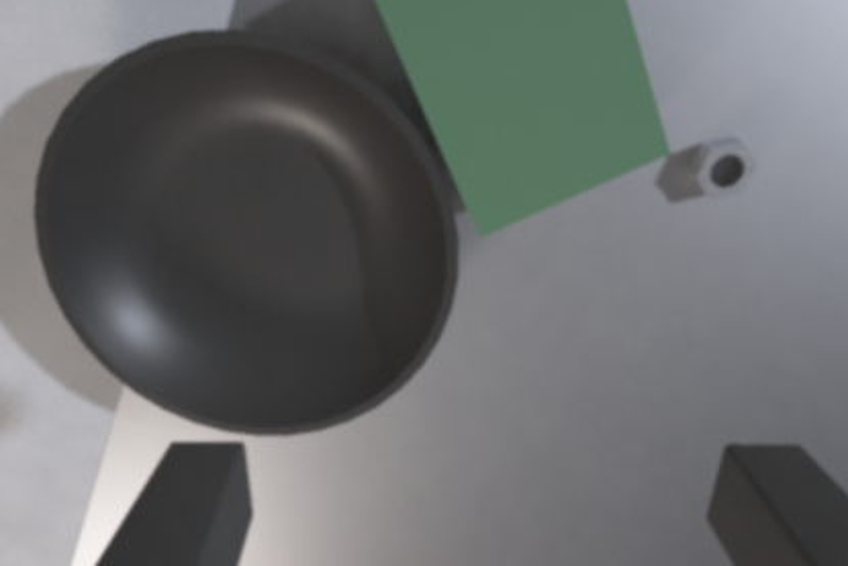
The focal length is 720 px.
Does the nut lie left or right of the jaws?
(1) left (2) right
2
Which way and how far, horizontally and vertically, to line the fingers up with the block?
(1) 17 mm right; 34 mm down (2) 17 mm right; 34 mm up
2
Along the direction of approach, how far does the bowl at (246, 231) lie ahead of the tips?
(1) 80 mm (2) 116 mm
2
